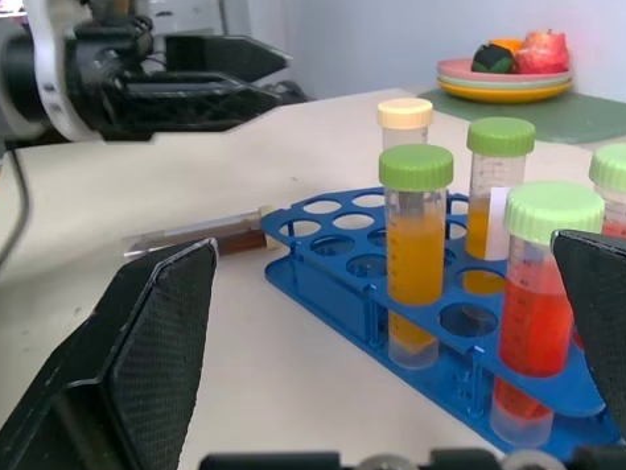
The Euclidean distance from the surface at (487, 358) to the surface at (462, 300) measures 4.5 cm.
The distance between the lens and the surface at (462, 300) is 25.6 cm.
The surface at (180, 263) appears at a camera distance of 8.6 cm.
